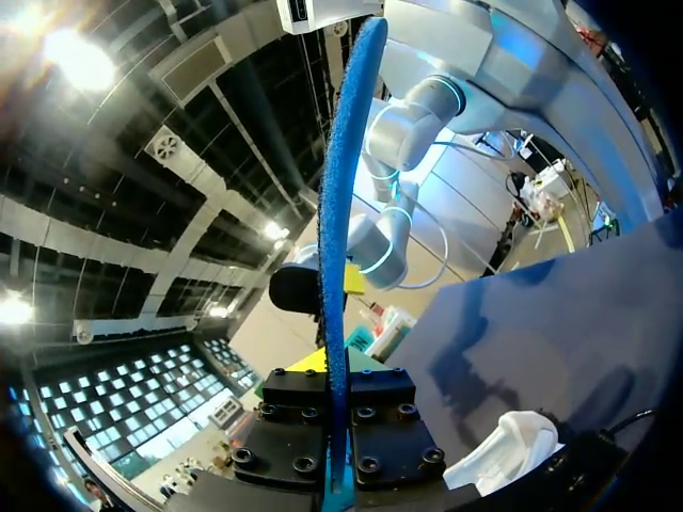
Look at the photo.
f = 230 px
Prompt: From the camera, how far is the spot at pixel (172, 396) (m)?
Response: Around 4.60 m.

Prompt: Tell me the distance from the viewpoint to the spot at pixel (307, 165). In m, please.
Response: Roughly 6.99 m from the viewpoint.

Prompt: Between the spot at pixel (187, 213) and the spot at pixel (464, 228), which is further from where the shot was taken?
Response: The spot at pixel (187, 213) is more distant.

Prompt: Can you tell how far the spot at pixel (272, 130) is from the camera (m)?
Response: Estimated at 5.27 m.

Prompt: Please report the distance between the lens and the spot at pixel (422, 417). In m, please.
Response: The camera is 0.41 m from the spot at pixel (422, 417).

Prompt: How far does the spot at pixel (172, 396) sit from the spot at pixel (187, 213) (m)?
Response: 5.62 m or so.

